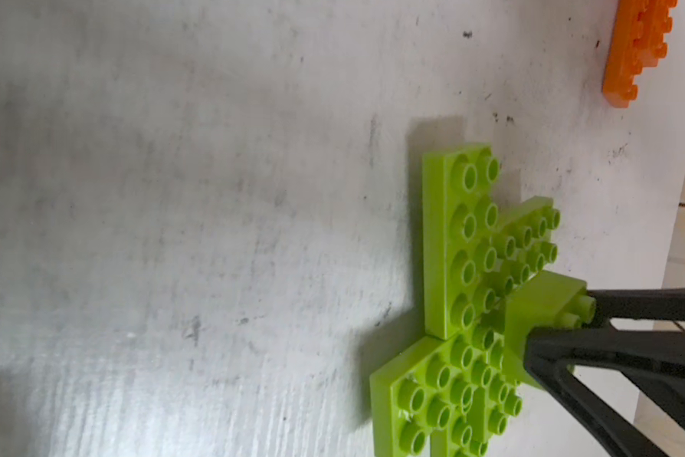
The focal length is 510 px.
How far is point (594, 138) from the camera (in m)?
0.333
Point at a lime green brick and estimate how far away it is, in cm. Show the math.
Pixel: (549, 300)
Endpoints: (504, 360), (575, 278)
Size in pixels = sqrt((575 - 504)^2 + (360 - 278)^2) = 108 px
True size ≈ 4.2 cm
Distance = focal length * true size / size in pixels = 510 * 4.2 / 108 = 19.8 cm
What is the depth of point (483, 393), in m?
0.223
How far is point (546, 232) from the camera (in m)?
0.248
